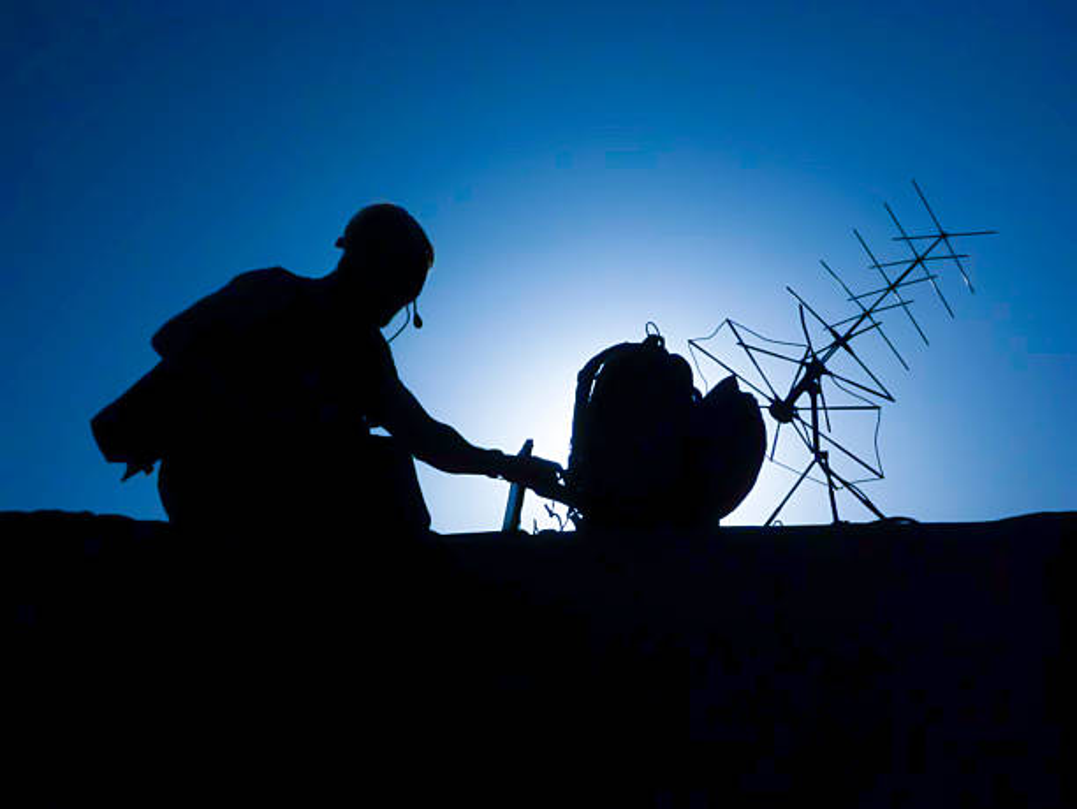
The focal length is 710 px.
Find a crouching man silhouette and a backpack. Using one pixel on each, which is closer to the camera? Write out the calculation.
Crouching man silhouette: pixel (296, 401), depth ≈ 131.2 cm
Backpack: pixel (659, 442), depth ≈ 161.3 cm
Comparison: 131.2 < 161.3
Closer to the camera: crouching man silhouette
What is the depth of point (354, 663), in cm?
105.7
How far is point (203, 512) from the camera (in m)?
1.189
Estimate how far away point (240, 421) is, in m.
1.224
